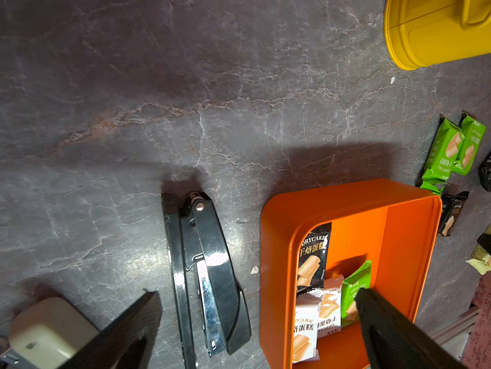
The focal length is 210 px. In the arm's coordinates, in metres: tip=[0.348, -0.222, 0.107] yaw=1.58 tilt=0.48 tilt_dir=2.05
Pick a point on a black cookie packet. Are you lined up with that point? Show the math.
Black cookie packet: at (315, 244)
Where the gripper would land: (221, 232)
Offset right in the picture ≈ 0.085 m
Offset up in the picture ≈ -0.026 m
Picture right, in the arm's axes = (cos(yaw), sin(yaw)) = (cos(1.58), sin(1.58)) = (-0.009, 1.000)
Picture up, in the arm's axes = (-sin(yaw), cos(yaw)) = (-1.000, -0.009)
Move = offset right × picture right + offset up × picture up = 0.085 × (-0.009, 1.000) + (-0.026) × (-1.000, -0.009) = (0.025, 0.085) m
Target = tip + move = (0.348, -0.222) + (0.025, 0.085) = (0.373, -0.137) m
Length of the move = √(0.025² + 0.085²) = 0.089 m
Lined up (within 0.02 m)? 0.089 ≥ 0.02, so no
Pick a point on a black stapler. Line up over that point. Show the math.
Black stapler: at (197, 245)
Where the gripper would land: (221, 232)
Offset right in the picture ≈ -0.017 m
Offset up in the picture ≈ -0.006 m
Picture right, in the arm's axes = (cos(yaw), sin(yaw)) = (cos(1.58), sin(1.58)) = (-0.009, 1.000)
Picture up, in the arm's axes = (-sin(yaw), cos(yaw)) = (-1.000, -0.009)
Move = offset right × picture right + offset up × picture up = -0.017 × (-0.009, 1.000) + (-0.006) × (-1.000, -0.009) = (0.006, -0.017) m
Target = tip + move = (0.348, -0.222) + (0.006, -0.017) = (0.354, -0.239) m
Length of the move = √(0.006² + (-0.017)²) = 0.018 m
Already lined up (within 0.02 m)? 0.018 < 0.02, so yes
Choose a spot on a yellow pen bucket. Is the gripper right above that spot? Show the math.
Yellow pen bucket: at (434, 31)
Where the gripper would land: (221, 232)
Offset right in the picture ≈ 0.183 m
Offset up in the picture ≈ 0.143 m
Picture right, in the arm's axes = (cos(yaw), sin(yaw)) = (cos(1.58), sin(1.58)) = (-0.009, 1.000)
Picture up, in the arm's axes = (-sin(yaw), cos(yaw)) = (-1.000, -0.009)
Move = offset right × picture right + offset up × picture up = 0.183 × (-0.009, 1.000) + 0.143 × (-1.000, -0.009) = (-0.145, 0.182) m
Target = tip + move = (0.348, -0.222) + (-0.145, 0.182) = (0.203, -0.040) m
Length of the move = √((-0.145)² + 0.182²) = 0.233 m
Lined up (within 0.02 m)? 0.233 ≥ 0.02, so no
